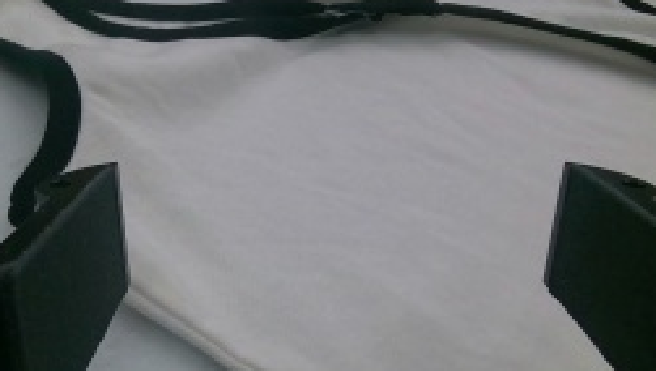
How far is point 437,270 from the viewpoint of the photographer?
16.4 centimetres

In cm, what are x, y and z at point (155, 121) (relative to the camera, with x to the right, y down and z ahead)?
(-6.1, -2.3, 19.8)

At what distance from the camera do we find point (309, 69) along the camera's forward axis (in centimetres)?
23.8

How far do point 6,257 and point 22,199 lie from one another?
0.353 ft

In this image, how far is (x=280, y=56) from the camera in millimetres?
243

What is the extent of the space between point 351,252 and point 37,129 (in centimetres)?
11.7

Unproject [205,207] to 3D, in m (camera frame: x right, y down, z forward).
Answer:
(-0.038, 0.007, 0.171)

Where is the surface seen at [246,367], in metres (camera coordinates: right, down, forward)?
(-0.019, 0.043, 0.133)

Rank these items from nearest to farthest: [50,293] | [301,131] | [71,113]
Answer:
[50,293] → [71,113] → [301,131]

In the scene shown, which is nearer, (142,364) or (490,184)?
(142,364)

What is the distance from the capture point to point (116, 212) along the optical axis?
94 mm

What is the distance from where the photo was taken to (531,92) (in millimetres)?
243

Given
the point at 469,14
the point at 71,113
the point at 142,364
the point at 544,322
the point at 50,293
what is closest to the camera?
the point at 50,293

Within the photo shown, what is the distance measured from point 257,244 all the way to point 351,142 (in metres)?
0.059

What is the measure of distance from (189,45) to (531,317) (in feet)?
0.537

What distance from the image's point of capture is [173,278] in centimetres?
15.0

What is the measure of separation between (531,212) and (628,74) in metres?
0.121

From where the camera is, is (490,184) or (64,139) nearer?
(64,139)

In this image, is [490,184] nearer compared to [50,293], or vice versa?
[50,293]

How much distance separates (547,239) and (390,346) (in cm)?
6.7

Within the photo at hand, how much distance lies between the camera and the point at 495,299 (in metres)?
0.158

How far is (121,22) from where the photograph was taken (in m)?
0.251

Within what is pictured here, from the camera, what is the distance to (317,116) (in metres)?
0.213
